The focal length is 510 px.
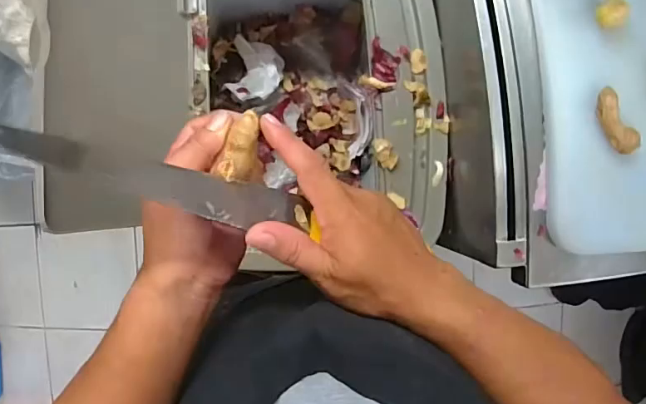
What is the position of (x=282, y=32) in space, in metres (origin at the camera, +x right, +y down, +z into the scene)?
(-0.070, -0.324, 0.942)

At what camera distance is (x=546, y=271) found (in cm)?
51.1

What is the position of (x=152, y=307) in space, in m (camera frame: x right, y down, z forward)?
(-0.115, 0.073, 0.333)

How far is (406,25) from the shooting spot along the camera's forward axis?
654mm

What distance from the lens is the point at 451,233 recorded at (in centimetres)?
65.5

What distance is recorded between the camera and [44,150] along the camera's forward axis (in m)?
0.242

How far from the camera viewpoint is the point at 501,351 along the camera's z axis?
1.102ft

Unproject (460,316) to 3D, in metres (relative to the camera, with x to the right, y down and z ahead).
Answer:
(0.096, 0.076, 0.335)

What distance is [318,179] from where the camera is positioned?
0.326 meters

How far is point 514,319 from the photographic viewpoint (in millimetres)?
346

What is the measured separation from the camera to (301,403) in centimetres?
27.4

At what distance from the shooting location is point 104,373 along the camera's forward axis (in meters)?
0.326
